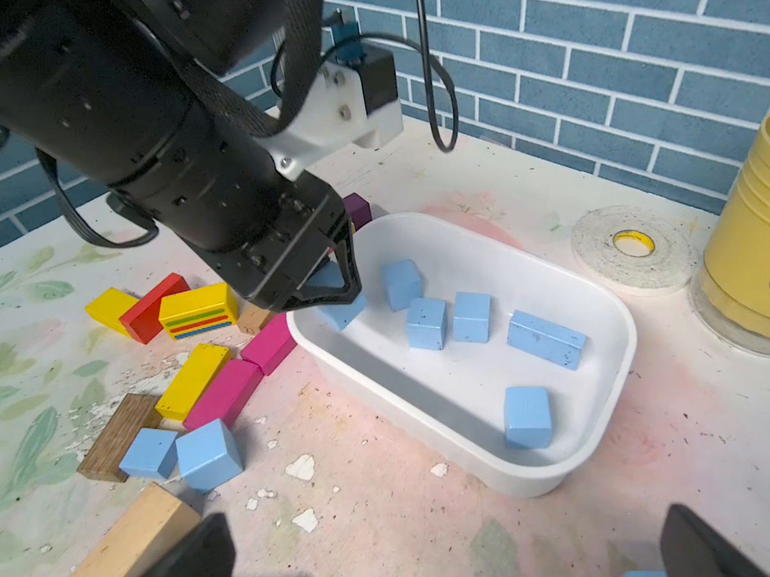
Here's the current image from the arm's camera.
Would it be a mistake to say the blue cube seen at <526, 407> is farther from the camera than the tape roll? yes
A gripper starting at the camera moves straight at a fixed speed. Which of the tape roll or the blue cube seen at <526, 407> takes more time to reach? the tape roll
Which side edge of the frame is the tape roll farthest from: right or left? left
